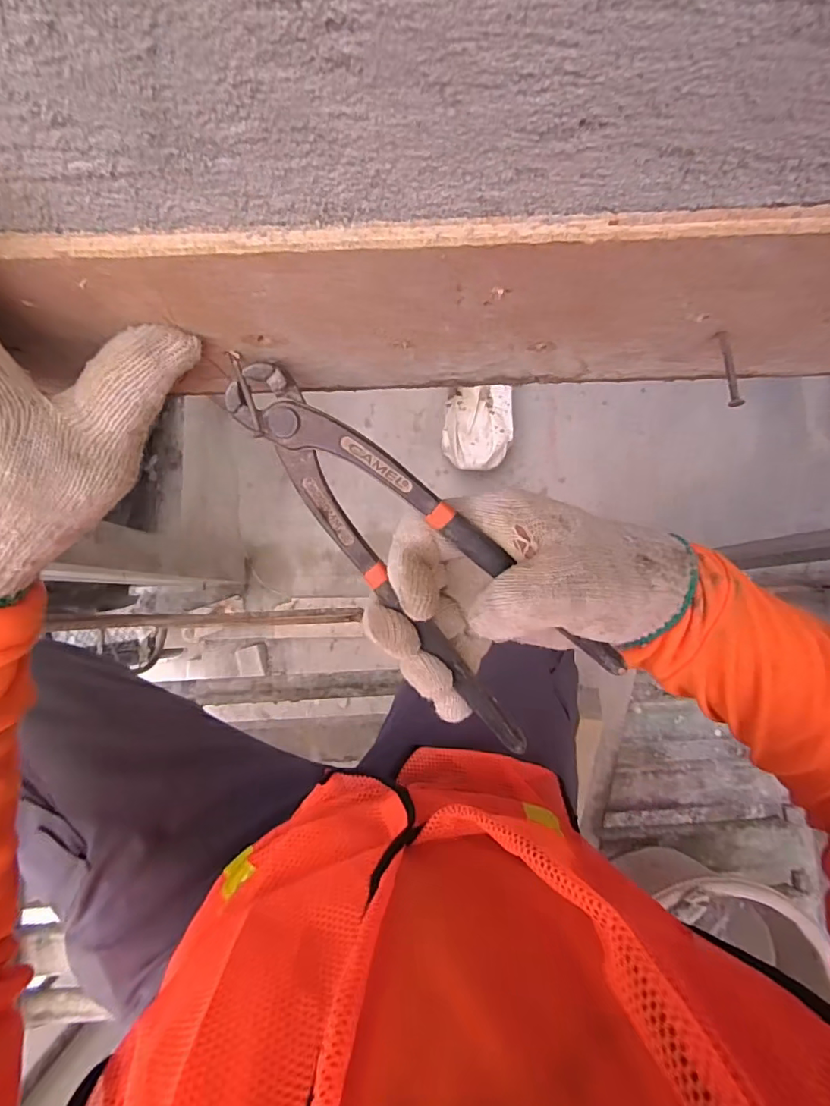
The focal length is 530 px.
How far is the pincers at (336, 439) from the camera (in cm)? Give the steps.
Endpoints: (233, 356), (620, 670)
Actual size ~ 23.3 cm
Size in pixels = sqrt((620 - 233)**2 + (670 - 356)**2) = 498 px
Depth = focal length * actual size / size in pixels = 530 * 23.3 / 498 = 24.8 cm
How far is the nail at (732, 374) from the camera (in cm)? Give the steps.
Endpoints: (724, 331), (737, 408)
Actual size ~ 3.2 cm
Size in pixels = sqrt((737 - 724)**2 + (408 - 331)**2) = 78 px
Depth = focal length * actual size / size in pixels = 530 * 3.2 / 78 = 21.7 cm
